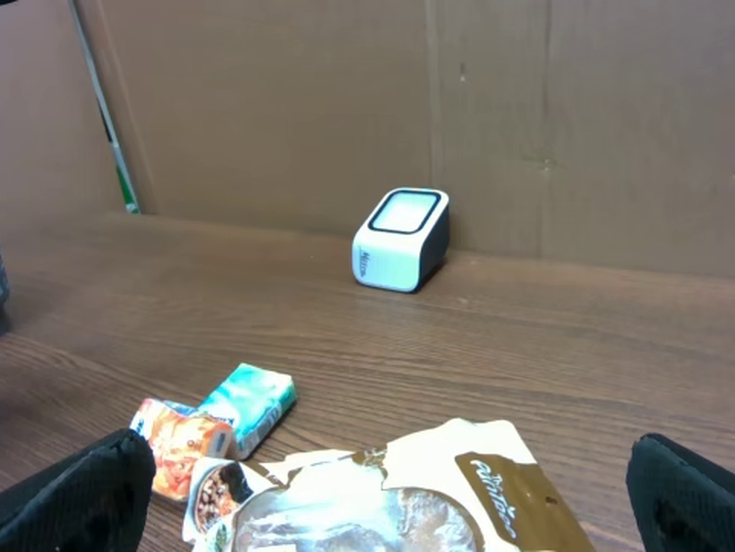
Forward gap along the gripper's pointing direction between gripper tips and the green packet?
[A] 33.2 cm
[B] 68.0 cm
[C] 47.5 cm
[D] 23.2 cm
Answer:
[D] 23.2 cm
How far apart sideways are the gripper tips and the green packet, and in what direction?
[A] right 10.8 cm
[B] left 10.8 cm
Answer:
[B] left 10.8 cm
